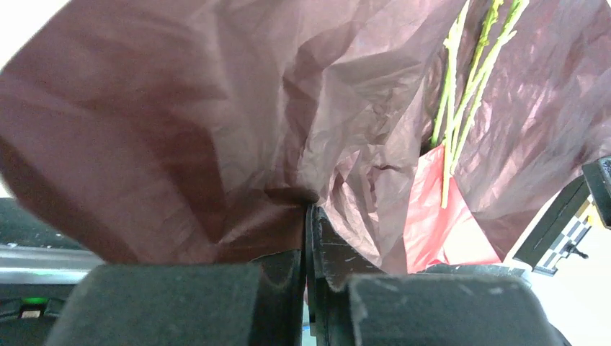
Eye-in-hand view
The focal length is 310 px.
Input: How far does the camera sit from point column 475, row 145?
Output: 34.2 centimeters
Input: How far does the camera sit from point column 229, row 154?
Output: 19.4 centimeters
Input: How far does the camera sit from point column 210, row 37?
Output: 16.5 centimeters
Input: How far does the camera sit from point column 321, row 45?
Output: 19.1 centimeters
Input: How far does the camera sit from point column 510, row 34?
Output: 28.7 centimeters
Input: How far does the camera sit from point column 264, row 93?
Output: 18.9 centimeters
